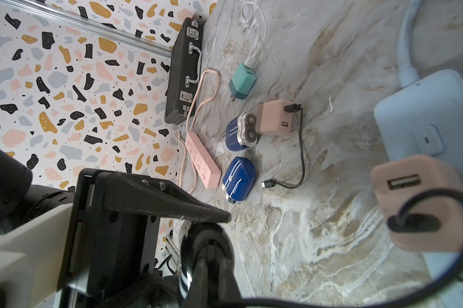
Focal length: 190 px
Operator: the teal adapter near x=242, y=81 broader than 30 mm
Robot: Yes
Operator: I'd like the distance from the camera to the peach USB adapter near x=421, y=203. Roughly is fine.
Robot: Approximately 9 cm.
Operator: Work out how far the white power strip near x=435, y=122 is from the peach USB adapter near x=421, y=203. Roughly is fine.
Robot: My estimate is 6 cm.
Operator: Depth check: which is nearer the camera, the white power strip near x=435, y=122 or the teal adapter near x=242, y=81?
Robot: That would be the white power strip.
